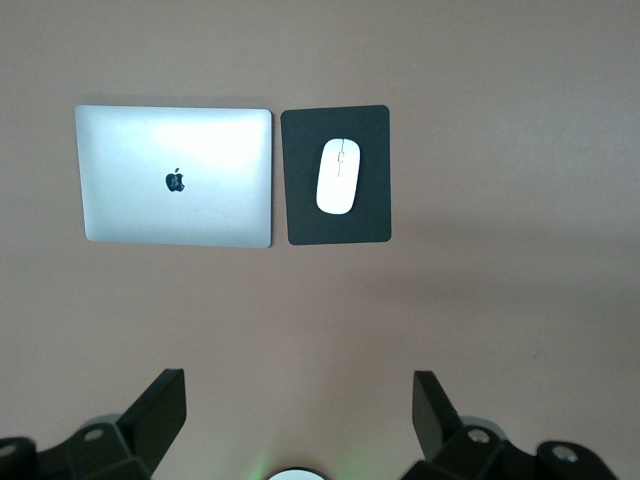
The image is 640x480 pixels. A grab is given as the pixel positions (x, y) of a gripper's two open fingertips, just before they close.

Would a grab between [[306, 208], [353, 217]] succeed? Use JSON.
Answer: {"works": false, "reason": "slips"}

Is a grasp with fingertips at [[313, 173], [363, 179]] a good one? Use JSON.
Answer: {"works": true}

